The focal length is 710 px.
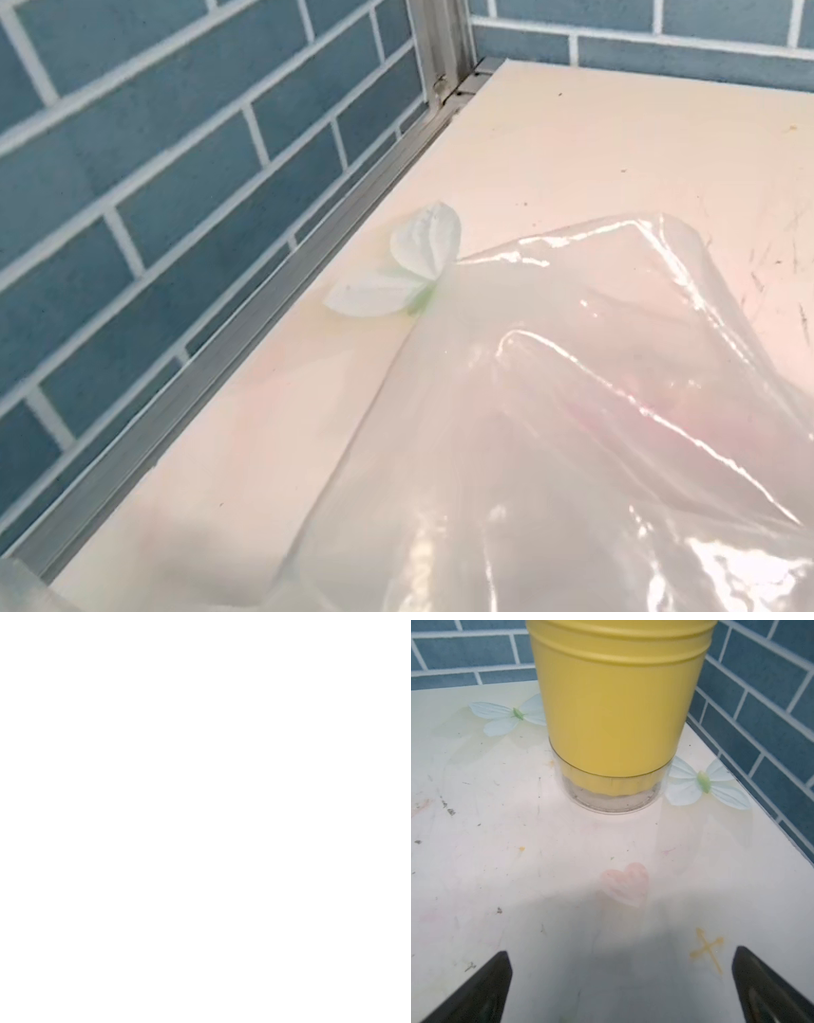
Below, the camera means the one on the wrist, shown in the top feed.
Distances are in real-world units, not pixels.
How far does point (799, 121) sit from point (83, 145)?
13.83 inches

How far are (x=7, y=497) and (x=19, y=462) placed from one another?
1.3cm

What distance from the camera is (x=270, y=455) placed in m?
0.28

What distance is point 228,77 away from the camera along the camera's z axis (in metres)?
0.40

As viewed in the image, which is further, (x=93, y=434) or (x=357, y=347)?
(x=93, y=434)

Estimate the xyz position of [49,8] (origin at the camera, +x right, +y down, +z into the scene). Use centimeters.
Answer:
(-13.3, -11.0, 31.8)

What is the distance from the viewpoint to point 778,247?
0.30m

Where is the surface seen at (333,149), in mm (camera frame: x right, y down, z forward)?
(-41, -92, 469)

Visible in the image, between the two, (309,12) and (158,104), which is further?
(309,12)

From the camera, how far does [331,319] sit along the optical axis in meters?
0.33

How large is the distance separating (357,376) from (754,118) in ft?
0.84

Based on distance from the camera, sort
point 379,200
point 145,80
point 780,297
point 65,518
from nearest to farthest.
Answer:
point 780,297 → point 65,518 → point 145,80 → point 379,200

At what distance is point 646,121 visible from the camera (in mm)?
387

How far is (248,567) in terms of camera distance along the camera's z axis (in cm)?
25.1

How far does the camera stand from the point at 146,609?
0.819ft

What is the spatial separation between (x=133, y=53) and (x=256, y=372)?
147 mm

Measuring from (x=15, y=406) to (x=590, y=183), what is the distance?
0.26 m

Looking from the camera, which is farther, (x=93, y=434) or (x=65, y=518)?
(x=93, y=434)

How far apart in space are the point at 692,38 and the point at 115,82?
32.2 centimetres

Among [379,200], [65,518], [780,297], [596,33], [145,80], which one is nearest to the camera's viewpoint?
[780,297]

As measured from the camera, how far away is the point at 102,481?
13.20 inches

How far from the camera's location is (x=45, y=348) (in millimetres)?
344

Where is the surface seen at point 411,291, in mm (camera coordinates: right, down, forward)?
(5, -6, 331)
